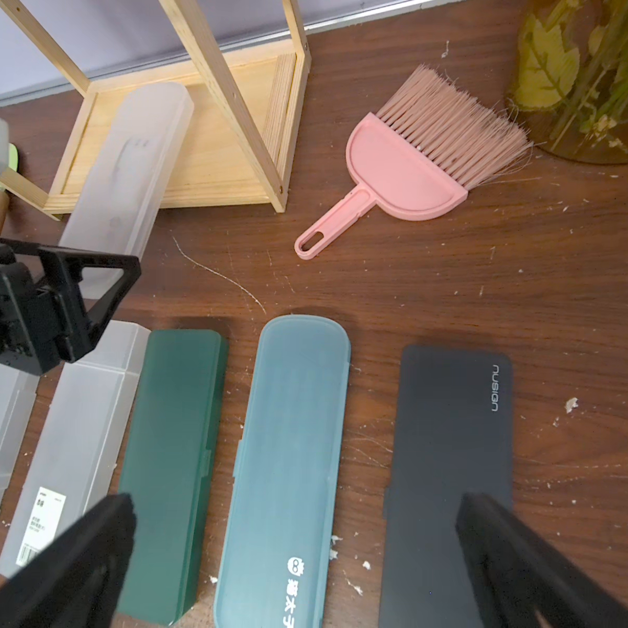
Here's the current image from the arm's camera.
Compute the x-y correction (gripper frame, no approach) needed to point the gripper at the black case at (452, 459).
Move 10.8 centimeters to the right and 8.6 centimeters down.
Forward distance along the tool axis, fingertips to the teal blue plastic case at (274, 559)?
Approximately 8.3 centimeters.
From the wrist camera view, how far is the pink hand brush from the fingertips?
Roughly 31.9 centimeters.
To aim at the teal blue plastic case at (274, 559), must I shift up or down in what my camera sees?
Down, in its own frame.
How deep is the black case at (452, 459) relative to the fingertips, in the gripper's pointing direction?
Close to 9.9 centimeters.
